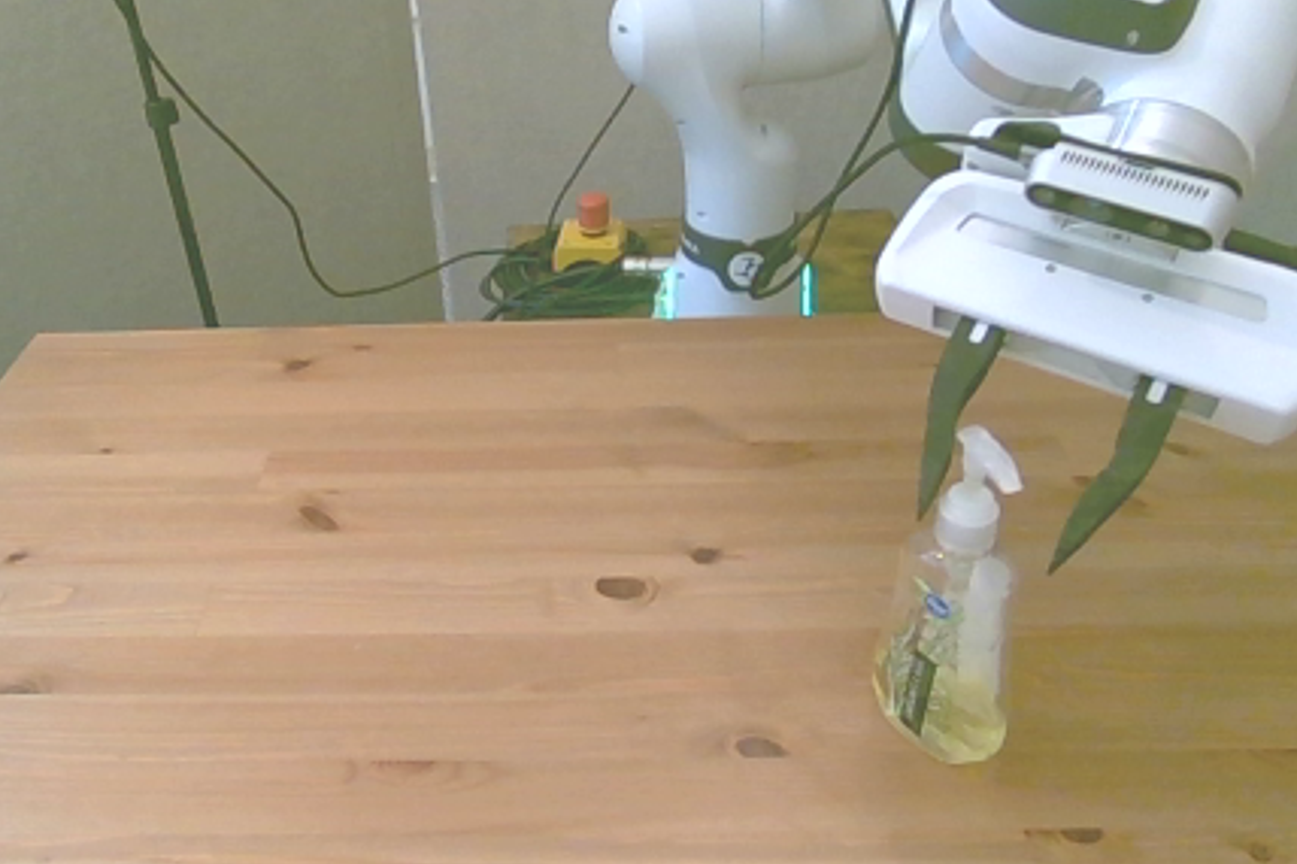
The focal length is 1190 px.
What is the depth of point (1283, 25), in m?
0.58
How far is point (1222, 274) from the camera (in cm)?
54.3
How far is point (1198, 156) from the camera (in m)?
0.55
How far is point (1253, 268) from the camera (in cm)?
54.0
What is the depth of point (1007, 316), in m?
0.56
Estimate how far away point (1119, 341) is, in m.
0.54
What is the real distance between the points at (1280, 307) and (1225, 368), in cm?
4.0
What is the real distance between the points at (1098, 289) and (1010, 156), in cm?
8.0
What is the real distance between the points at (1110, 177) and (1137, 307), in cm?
6.3
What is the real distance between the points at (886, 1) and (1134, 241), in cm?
25.8
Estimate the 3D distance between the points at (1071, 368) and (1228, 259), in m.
0.08
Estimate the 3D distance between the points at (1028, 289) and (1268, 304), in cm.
10.0
